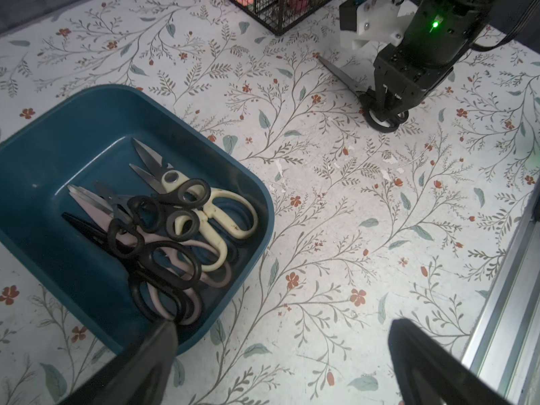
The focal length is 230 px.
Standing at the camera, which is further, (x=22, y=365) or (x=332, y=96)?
(x=332, y=96)

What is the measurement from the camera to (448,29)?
0.205 meters

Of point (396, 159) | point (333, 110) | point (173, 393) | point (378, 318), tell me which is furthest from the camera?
point (333, 110)

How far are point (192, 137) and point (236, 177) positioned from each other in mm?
59

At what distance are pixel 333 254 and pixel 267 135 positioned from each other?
171 millimetres

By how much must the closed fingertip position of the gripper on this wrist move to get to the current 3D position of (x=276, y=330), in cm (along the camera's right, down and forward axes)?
(0.3, 7.1, 13.4)

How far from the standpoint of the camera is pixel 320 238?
0.266 metres

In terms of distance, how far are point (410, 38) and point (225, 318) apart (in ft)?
1.095

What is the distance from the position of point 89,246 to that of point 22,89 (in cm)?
24.4

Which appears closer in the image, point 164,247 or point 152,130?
point 164,247

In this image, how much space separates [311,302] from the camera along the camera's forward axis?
0.788 feet

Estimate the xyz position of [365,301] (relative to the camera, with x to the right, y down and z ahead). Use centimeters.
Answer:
(10.4, 10.1, 24.3)

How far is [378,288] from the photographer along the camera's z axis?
249mm

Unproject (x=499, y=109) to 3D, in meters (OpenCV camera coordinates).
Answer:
(0.380, -0.144, 0.357)

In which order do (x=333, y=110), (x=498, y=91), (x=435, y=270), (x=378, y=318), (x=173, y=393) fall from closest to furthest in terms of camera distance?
1. (x=173, y=393)
2. (x=378, y=318)
3. (x=435, y=270)
4. (x=333, y=110)
5. (x=498, y=91)

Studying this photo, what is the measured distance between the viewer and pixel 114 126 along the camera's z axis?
0.277 metres

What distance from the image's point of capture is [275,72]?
35.7cm

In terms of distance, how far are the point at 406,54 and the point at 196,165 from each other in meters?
0.266

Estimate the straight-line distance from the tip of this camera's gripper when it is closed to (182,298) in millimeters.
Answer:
152

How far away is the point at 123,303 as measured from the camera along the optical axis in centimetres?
22.2

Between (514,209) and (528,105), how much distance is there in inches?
8.12

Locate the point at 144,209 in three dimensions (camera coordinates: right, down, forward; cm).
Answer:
(-13.0, 0.7, 24.4)

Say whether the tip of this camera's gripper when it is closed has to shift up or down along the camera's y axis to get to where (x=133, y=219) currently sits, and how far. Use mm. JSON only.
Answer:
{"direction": "up", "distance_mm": 34}

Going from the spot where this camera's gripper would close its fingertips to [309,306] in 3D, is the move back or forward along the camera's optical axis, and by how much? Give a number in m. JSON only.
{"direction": "forward", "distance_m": 0.144}

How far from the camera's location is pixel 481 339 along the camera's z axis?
0.234m

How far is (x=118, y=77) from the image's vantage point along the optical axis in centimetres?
33.4

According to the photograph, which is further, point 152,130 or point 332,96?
point 332,96
